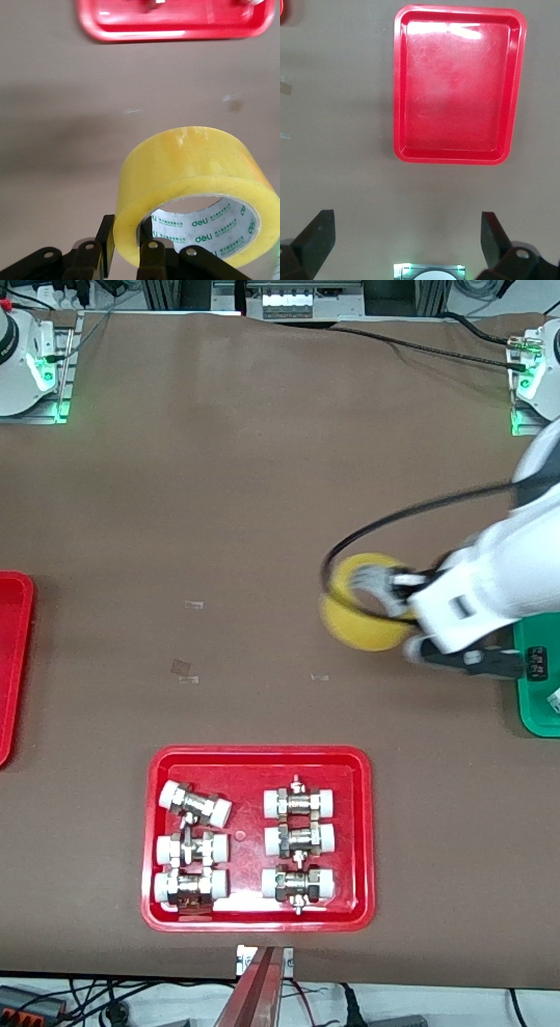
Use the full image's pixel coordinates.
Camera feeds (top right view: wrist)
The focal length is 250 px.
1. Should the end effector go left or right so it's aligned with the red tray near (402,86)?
left
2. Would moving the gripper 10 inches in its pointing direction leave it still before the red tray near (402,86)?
yes
